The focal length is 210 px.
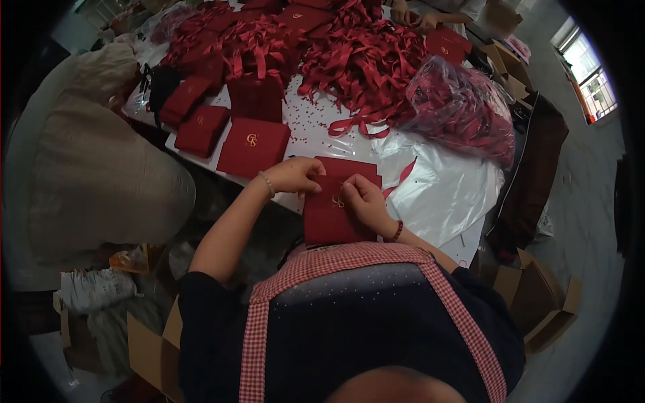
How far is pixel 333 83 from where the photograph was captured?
48.8 centimetres

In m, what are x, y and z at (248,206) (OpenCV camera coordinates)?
(-0.106, 0.002, 0.311)

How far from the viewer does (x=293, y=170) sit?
1.113 feet

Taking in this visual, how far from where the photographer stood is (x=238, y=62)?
0.401 m

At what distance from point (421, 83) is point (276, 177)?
41.5 centimetres

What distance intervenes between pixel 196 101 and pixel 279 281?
1.844 feet

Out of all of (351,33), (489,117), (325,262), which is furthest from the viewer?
(351,33)

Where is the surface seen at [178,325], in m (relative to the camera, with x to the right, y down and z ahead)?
(-1.040, 0.905, 1.093)

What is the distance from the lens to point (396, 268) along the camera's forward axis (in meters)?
0.206

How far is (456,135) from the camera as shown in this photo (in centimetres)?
39.8

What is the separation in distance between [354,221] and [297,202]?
146 mm

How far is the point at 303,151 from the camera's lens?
49.4 cm

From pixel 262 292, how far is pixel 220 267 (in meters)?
0.113

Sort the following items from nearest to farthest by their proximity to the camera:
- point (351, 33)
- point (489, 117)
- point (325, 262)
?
1. point (325, 262)
2. point (489, 117)
3. point (351, 33)

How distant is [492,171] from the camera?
42.4 centimetres

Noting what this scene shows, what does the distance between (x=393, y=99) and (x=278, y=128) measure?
0.300 meters

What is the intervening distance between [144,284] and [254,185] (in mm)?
2097

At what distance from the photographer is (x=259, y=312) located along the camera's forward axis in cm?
19.1

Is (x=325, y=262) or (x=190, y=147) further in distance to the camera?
(x=190, y=147)

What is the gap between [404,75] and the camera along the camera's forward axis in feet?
1.413

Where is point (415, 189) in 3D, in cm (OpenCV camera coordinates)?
(23.5, -3.7, 44.7)

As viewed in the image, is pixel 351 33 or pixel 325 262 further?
pixel 351 33
